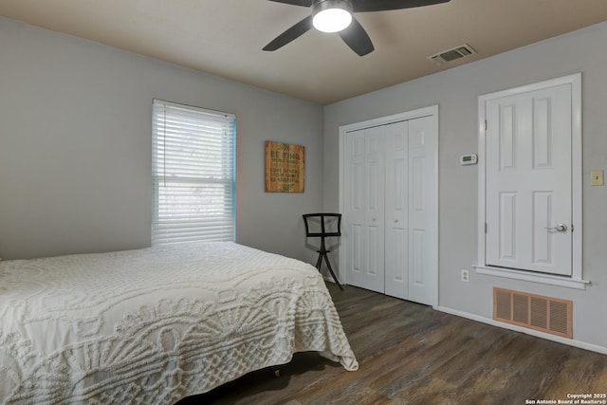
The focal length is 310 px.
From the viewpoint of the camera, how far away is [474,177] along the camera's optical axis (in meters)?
3.00

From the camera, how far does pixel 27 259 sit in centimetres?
233

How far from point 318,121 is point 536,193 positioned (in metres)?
2.71

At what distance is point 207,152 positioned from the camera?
10.8 ft

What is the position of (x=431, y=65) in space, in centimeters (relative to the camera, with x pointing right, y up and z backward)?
(126, 135, -308)

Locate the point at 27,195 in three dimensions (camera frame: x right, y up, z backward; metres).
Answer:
(-2.10, 0.05, -2.36)

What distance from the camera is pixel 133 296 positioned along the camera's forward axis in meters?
1.53

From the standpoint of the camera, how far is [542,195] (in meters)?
2.59

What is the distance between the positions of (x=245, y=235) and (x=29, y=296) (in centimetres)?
224

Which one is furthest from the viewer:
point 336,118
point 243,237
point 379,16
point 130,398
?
point 336,118

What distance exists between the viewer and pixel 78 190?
101 inches

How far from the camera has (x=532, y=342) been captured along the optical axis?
2.50m

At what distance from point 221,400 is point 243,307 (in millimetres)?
556

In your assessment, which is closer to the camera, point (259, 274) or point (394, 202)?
point (259, 274)

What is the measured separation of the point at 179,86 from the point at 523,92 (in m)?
3.16

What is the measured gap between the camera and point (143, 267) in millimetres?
2027

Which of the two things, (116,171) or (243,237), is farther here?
(243,237)

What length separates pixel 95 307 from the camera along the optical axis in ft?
4.61

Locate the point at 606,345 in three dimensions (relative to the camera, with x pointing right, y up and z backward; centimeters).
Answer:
(226, -107, -232)

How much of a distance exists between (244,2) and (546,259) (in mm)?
3057

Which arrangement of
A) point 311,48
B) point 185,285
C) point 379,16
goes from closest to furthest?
1. point 185,285
2. point 379,16
3. point 311,48

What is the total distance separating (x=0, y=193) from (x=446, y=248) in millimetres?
3847

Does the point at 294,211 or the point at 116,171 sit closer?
the point at 116,171
